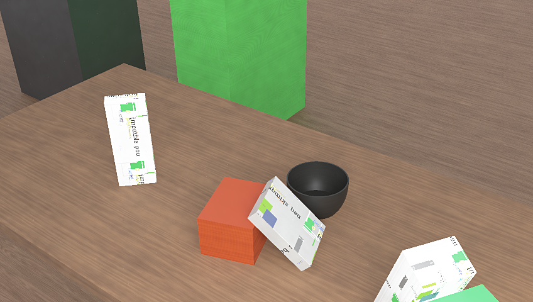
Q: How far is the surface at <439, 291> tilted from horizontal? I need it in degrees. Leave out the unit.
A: 70
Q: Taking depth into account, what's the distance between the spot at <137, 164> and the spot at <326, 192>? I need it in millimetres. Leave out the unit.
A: 346
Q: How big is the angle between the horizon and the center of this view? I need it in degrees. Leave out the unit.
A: 33
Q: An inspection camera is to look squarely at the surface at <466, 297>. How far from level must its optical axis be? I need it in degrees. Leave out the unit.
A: 90
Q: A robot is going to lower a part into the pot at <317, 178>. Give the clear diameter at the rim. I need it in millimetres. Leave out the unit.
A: 101
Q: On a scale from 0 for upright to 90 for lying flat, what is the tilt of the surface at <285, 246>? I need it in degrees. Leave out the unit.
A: 0
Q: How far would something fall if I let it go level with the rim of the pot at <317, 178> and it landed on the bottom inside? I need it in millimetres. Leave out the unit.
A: 53
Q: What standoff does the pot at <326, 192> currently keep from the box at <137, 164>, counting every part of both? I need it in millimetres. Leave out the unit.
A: 249
